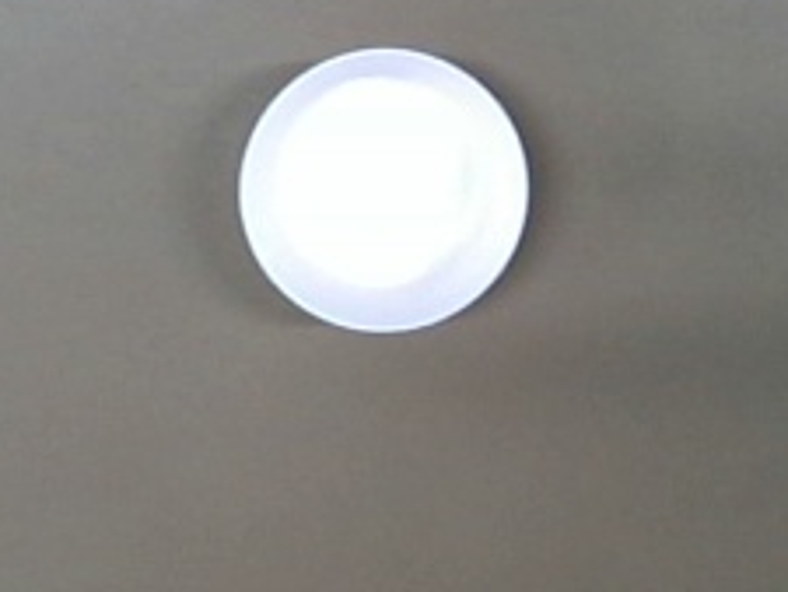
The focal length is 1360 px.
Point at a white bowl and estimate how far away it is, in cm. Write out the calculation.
Location: (386, 194)
Edge pixels: (239, 192), (530, 192)
Size in the image = 530 - 239 = 291 px
Physical size ≈ 12.8 cm
Depth = focal length · physical size / size in the image = 1360 · 12.8 / 291 = 59.8 cm
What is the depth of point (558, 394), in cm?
61.9
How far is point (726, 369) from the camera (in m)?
0.614
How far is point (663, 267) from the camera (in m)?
0.609
